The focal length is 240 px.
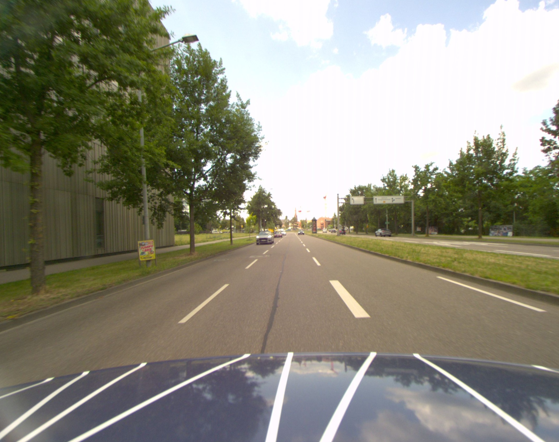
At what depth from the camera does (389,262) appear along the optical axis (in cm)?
988

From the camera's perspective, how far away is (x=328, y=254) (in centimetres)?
1362

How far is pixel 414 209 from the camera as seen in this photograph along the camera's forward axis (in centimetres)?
4264

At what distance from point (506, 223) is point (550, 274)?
3761cm

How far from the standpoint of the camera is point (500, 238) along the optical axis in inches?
871

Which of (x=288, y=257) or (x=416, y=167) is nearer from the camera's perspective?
(x=288, y=257)

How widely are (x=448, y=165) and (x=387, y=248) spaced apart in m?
20.1

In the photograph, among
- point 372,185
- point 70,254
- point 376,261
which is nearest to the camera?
point 376,261

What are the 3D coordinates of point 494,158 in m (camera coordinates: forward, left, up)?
(22.33, -20.32, 5.82)

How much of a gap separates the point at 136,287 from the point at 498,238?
29.2m

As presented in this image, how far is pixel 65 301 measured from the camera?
6060 mm

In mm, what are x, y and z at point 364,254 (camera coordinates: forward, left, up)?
(12830, -4561, -1802)

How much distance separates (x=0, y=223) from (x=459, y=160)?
3420 cm

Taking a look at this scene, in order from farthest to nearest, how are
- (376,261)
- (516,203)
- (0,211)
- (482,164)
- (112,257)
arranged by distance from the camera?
(516,203) → (482,164) → (112,257) → (0,211) → (376,261)

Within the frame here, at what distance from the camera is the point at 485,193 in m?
23.9

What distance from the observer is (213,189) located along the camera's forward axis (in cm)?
1695

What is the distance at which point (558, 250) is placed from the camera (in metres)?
12.8

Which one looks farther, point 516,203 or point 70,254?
point 516,203

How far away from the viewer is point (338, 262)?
412 inches

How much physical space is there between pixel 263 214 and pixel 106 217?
96.9 feet

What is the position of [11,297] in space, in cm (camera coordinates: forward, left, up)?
(731, 764, -221)

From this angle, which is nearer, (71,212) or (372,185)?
(71,212)

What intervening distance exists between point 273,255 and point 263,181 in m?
5.41
